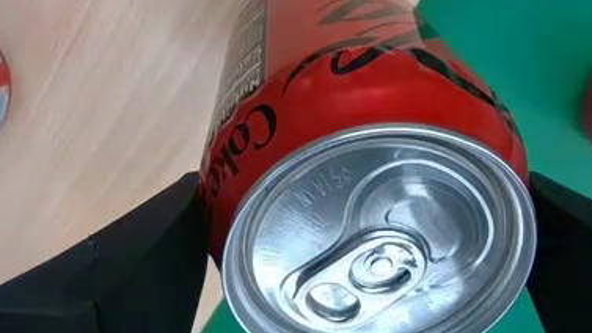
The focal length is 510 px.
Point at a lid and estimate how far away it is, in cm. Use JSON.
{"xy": [380, 247], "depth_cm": 9.1}
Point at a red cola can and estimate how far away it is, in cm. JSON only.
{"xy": [366, 195], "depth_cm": 8.7}
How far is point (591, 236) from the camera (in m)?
0.08
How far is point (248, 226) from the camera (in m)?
0.08
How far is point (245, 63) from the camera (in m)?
0.11
